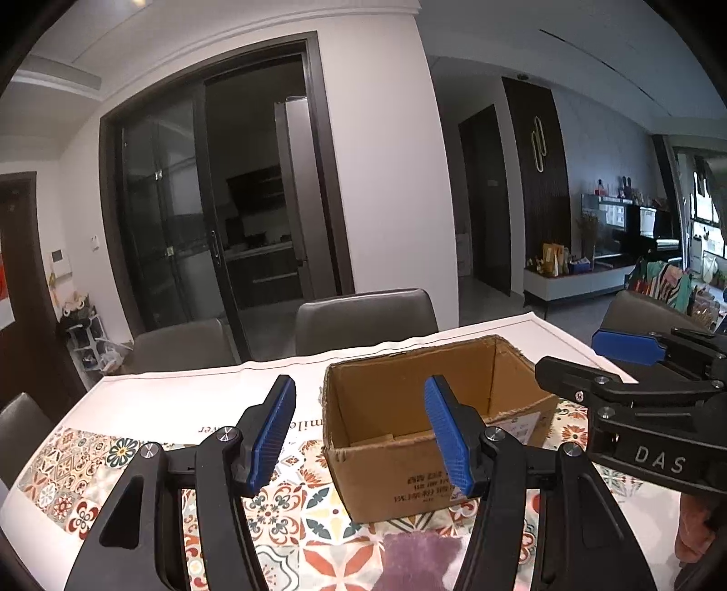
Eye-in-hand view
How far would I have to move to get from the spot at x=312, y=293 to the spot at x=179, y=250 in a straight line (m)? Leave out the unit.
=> 0.91
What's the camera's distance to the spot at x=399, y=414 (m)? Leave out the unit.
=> 0.37
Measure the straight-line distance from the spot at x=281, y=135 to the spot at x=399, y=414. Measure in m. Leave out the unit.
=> 1.68
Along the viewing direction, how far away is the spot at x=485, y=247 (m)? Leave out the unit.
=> 3.16
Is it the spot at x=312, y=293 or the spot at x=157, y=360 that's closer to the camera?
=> spot at x=157, y=360
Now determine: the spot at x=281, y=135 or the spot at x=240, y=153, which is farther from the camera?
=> spot at x=240, y=153
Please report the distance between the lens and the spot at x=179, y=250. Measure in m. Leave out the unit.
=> 1.44
